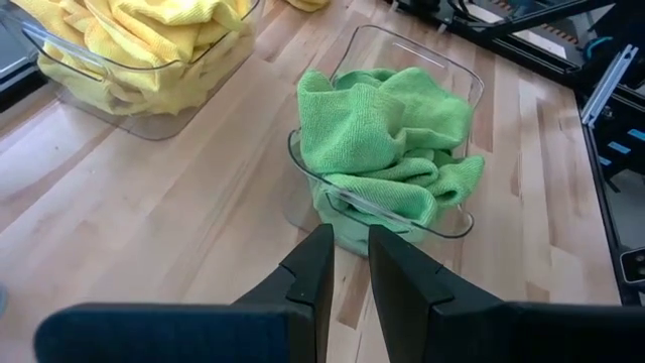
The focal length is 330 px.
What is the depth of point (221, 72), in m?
0.401
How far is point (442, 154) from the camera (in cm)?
33.6
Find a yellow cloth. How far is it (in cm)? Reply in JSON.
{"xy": [164, 48], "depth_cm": 28.0}
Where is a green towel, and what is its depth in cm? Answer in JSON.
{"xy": [386, 124], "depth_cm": 27.6}
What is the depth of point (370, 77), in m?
0.360
